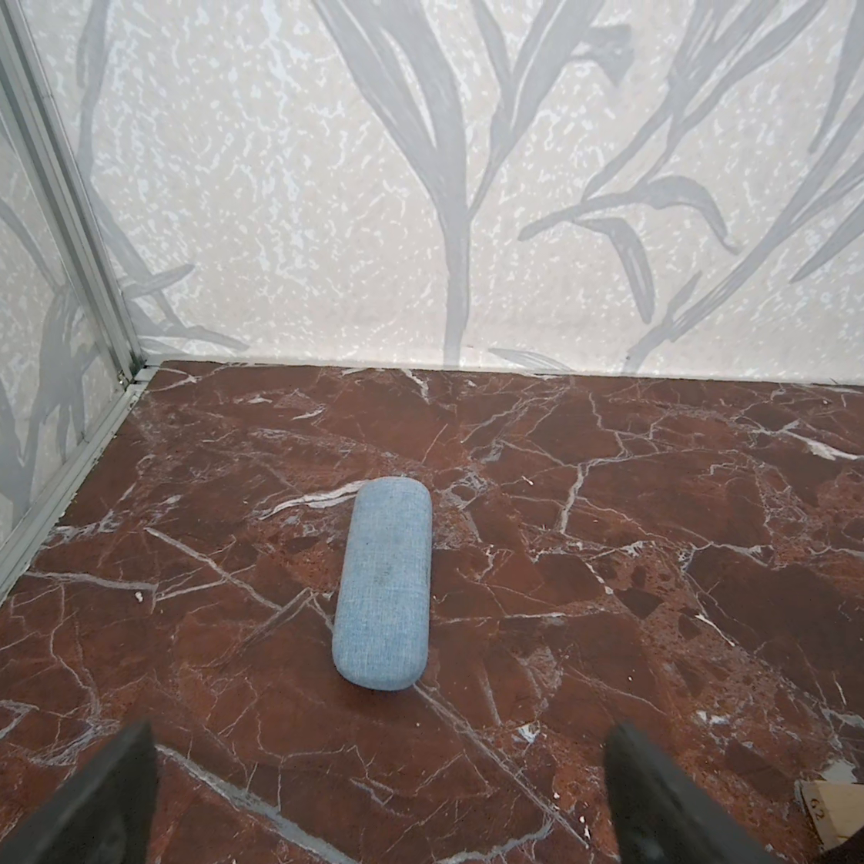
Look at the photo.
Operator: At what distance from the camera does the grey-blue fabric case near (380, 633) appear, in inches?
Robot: 12.6
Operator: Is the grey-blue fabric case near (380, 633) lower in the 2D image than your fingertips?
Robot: no
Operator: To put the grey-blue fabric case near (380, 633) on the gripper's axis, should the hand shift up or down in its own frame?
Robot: down
